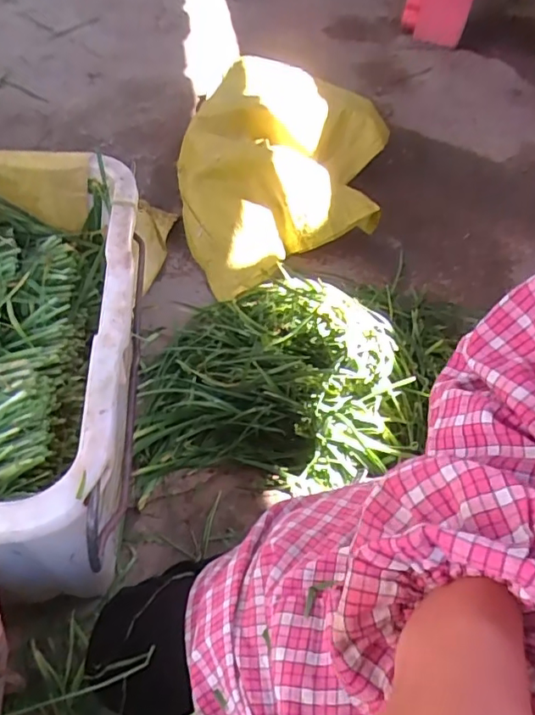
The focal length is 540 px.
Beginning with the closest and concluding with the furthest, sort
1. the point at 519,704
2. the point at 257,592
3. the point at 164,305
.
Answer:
the point at 519,704 < the point at 257,592 < the point at 164,305

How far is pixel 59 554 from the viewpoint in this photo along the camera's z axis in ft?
1.701

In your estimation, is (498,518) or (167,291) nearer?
(498,518)

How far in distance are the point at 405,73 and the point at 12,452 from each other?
1439 millimetres

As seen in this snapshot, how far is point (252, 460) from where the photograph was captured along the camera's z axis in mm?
808

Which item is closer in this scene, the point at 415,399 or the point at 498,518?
the point at 498,518

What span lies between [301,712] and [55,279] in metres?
0.515

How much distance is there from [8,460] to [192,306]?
54.9cm

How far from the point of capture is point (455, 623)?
187 mm

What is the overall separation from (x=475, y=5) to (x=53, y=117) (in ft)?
4.864

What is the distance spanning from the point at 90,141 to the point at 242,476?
89.9 centimetres

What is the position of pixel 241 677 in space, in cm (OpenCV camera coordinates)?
(-1.7, 20.5, 34.8)

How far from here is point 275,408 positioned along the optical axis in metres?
0.799

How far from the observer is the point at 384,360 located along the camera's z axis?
0.819 meters

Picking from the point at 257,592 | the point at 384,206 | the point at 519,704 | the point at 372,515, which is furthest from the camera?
the point at 384,206

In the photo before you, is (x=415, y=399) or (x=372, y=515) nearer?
(x=372, y=515)

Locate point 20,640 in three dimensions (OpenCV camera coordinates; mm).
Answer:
(-300, 344, 661)

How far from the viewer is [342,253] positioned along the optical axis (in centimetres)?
107.2

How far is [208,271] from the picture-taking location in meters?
1.044

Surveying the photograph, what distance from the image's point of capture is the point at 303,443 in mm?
808

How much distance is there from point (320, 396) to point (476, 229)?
0.630m

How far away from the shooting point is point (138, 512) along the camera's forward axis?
0.772 meters

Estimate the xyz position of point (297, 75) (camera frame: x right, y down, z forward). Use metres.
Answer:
(0.058, -0.550, 1.064)
